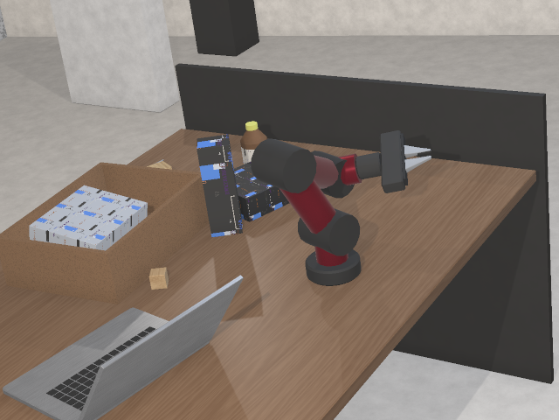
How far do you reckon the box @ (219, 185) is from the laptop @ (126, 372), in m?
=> 0.70
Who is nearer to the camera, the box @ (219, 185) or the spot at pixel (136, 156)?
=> box @ (219, 185)
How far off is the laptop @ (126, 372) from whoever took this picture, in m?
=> 2.00
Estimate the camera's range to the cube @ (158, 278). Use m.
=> 2.47
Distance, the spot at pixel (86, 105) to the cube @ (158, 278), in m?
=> 3.14
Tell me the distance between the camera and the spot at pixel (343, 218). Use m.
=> 2.35
